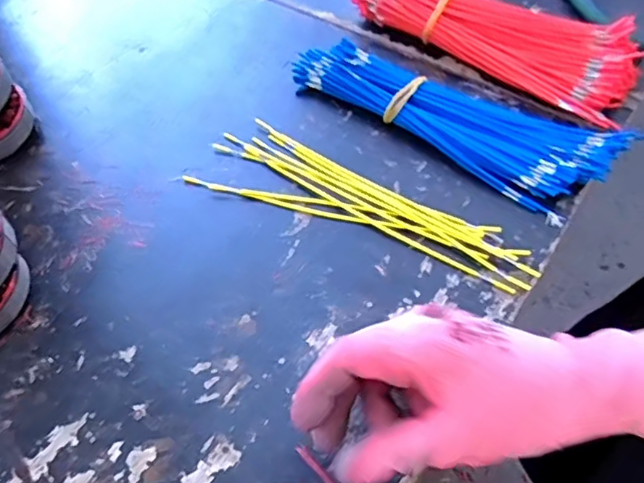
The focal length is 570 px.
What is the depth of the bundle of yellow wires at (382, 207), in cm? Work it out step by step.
Endpoints: (213, 146), (532, 256)
Real size ≈ 25.3 cm
Size in pixels = sqrt((532 - 213)^2 + (256 - 146)^2) = 337 px
Depth = focal length * real size / size in pixels = 570 * 25.3 / 337 = 42.8 cm
